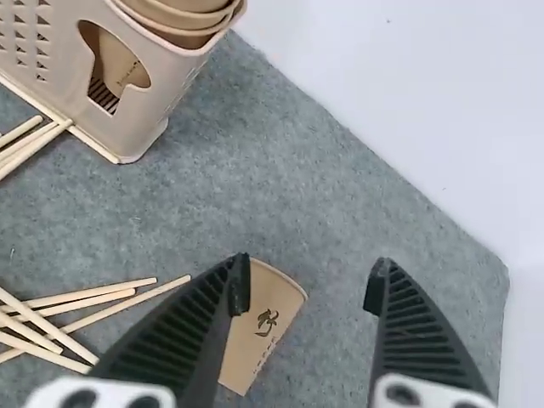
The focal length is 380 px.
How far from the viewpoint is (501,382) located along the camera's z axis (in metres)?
0.498

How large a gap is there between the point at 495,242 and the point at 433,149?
20.2 centimetres

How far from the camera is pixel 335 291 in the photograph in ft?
1.326

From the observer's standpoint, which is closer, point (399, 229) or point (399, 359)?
point (399, 359)

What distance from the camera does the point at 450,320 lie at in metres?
0.485

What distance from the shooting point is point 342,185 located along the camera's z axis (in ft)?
1.491

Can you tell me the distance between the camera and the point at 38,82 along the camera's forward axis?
0.908ft

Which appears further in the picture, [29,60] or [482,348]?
[482,348]

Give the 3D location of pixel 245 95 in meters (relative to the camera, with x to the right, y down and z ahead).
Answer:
(-0.038, -0.117, 0.414)

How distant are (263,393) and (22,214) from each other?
23.8 cm

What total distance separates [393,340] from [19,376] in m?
0.263

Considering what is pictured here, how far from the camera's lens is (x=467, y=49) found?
1.187 feet

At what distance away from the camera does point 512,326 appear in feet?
1.743

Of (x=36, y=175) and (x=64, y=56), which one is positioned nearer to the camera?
(x=64, y=56)

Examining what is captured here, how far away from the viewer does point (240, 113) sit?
0.404 meters

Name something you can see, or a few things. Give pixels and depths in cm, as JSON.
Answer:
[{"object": "white wall", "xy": [408, 102], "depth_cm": 42.8}, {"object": "basket", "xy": [93, 76], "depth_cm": 25.6}]

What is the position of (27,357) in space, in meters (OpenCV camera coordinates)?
(-0.167, 0.101, 0.252)

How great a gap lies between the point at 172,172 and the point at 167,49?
0.161m
